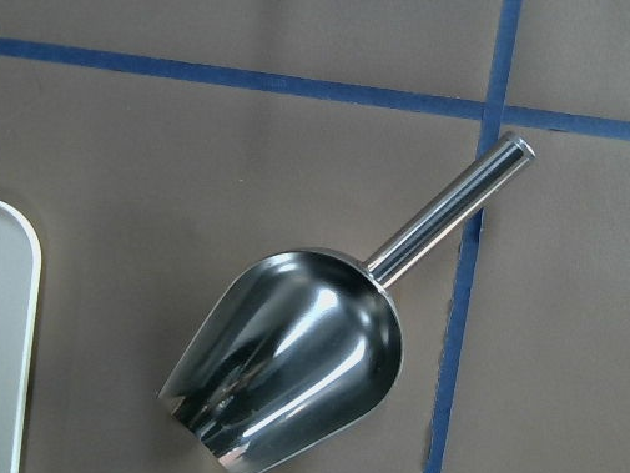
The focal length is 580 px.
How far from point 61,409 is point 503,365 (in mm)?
263

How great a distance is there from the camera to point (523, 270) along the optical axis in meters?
0.324

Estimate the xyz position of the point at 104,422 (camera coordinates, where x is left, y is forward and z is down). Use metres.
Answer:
(0.127, 0.345, 0.112)

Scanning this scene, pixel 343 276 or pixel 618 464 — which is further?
pixel 618 464

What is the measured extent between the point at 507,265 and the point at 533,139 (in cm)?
7.1

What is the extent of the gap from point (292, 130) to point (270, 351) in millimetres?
124

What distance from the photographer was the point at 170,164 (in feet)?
1.099

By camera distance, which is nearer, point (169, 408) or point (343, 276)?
point (343, 276)

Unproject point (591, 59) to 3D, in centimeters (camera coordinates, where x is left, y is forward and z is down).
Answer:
(-15.1, 31.6, -9.7)

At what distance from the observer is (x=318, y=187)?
12.98 inches

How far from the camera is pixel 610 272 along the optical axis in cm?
32.1

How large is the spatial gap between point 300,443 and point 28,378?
169 mm

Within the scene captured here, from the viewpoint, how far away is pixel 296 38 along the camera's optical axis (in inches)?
12.86

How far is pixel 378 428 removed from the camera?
0.334 meters

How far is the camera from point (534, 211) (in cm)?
32.2

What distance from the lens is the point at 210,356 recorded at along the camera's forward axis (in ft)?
1.029

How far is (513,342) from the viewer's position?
0.326m

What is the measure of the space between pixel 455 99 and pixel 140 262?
203mm

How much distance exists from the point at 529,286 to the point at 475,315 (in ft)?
0.112

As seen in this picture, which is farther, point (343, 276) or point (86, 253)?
point (86, 253)

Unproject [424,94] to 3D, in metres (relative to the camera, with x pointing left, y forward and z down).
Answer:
(-0.061, 0.323, -0.079)
